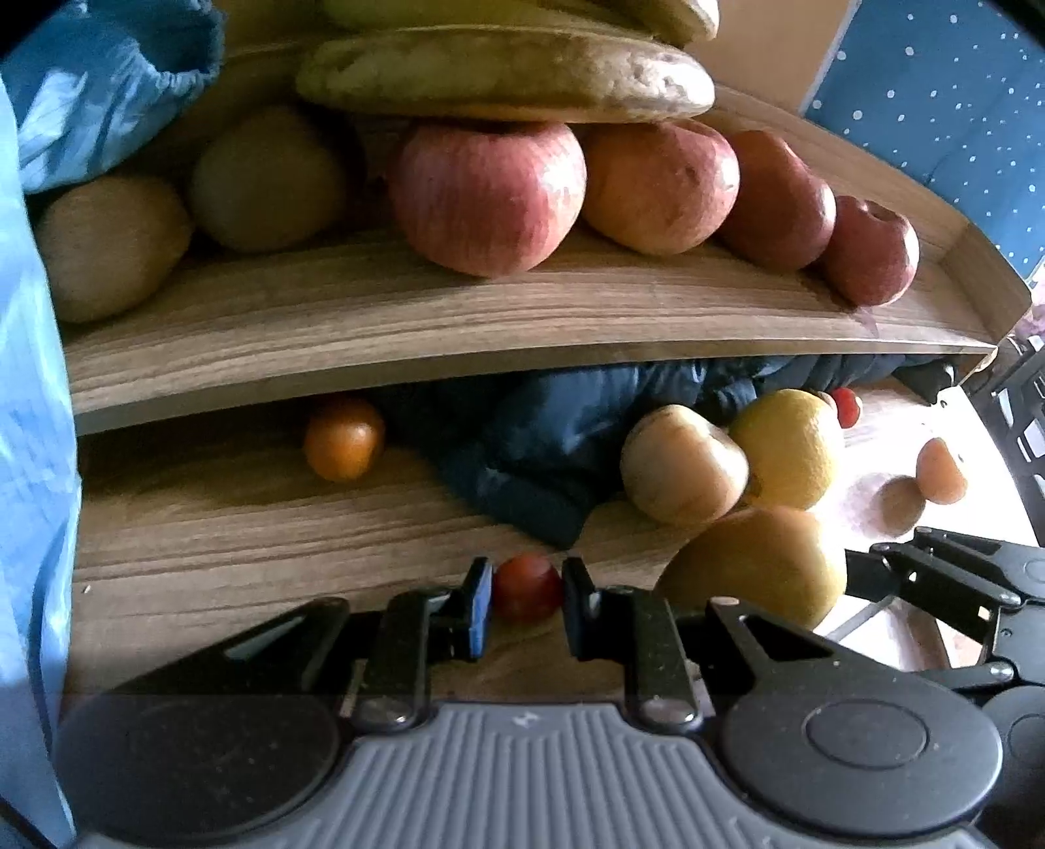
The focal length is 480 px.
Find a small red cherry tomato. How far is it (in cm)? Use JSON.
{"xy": [526, 582], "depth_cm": 13.8}
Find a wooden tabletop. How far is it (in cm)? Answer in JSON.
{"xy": [260, 523], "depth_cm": 16.6}
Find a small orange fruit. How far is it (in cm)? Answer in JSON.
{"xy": [342, 439], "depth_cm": 16.5}
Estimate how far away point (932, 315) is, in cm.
25.5
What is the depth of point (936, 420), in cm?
29.7
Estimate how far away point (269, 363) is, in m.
0.128
